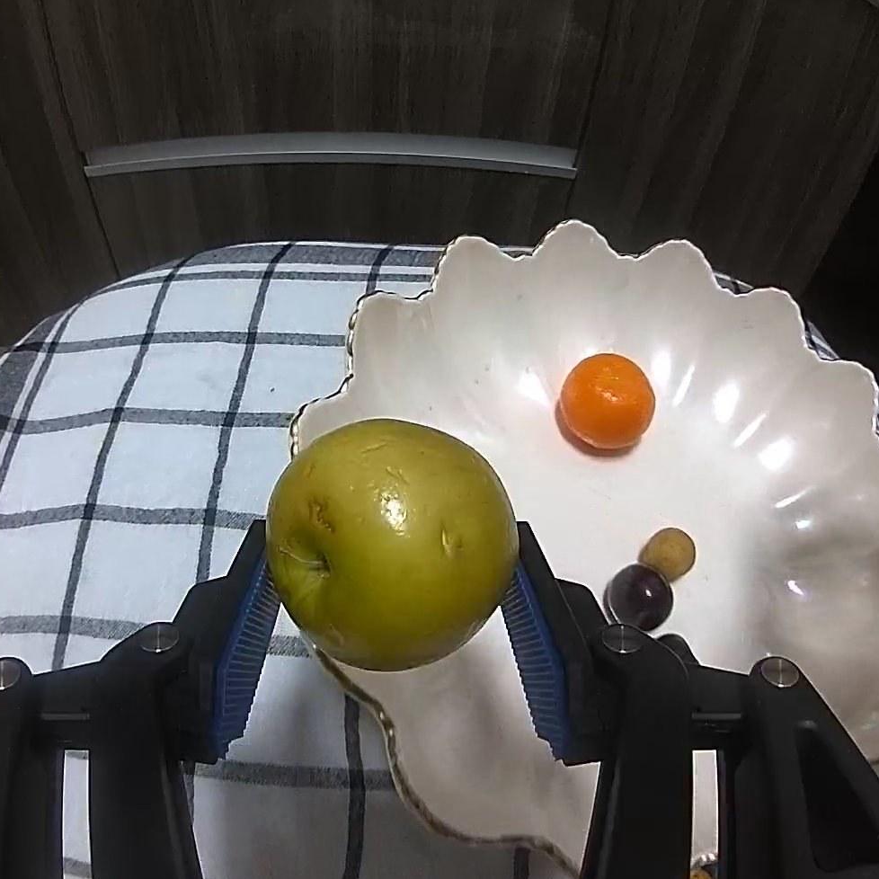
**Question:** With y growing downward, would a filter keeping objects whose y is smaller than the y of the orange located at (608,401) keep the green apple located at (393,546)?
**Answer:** no

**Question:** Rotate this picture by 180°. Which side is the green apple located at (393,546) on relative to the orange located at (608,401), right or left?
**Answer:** right

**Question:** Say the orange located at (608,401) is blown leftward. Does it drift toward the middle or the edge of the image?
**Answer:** the middle

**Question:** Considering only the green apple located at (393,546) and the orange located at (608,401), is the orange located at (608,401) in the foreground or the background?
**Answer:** the background

